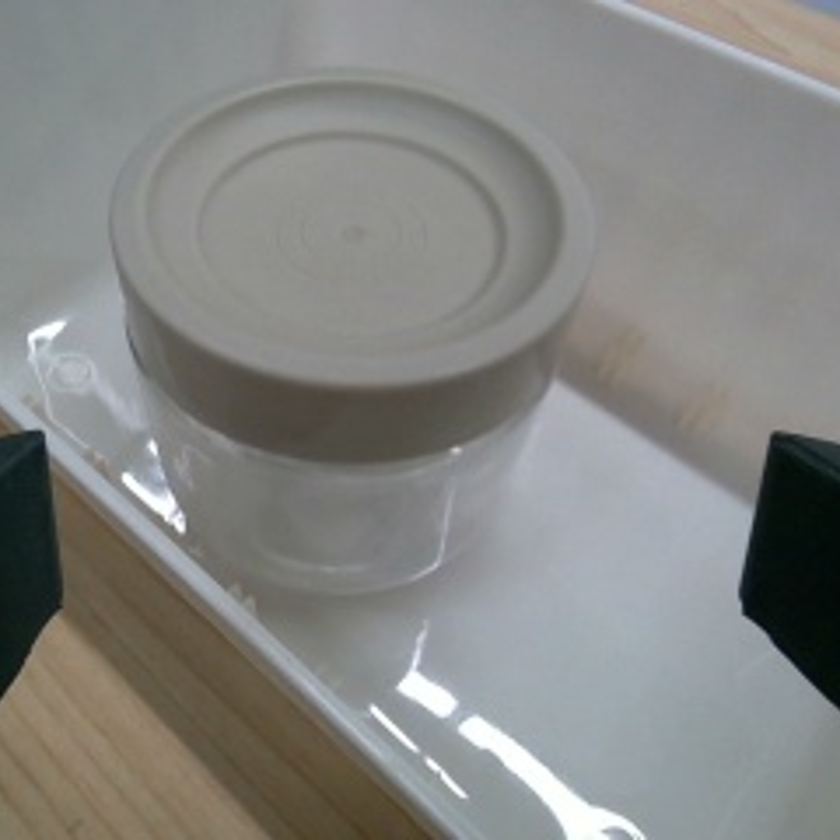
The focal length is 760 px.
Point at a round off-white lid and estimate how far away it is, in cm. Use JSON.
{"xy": [355, 218], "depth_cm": 13.3}
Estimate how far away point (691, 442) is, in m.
0.20
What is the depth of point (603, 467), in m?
0.20
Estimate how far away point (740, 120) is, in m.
0.16
